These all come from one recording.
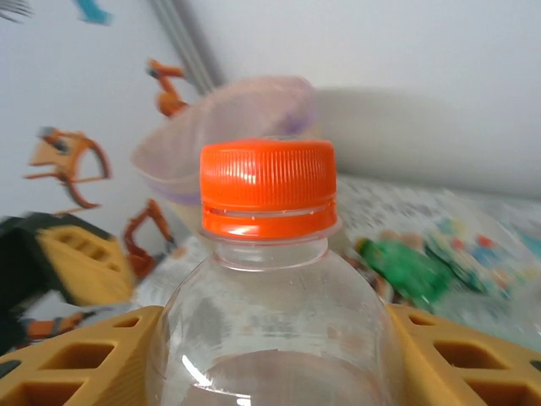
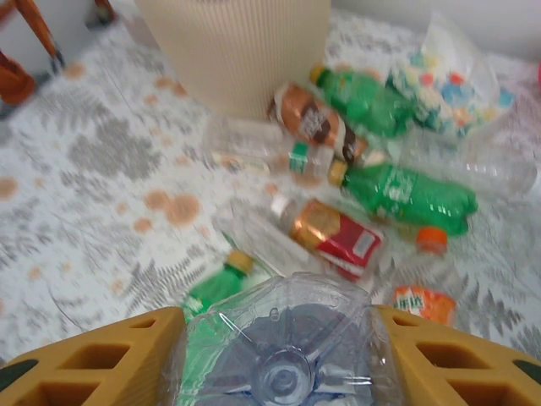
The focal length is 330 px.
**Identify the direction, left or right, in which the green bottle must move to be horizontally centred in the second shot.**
Left

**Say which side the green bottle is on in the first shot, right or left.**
Right

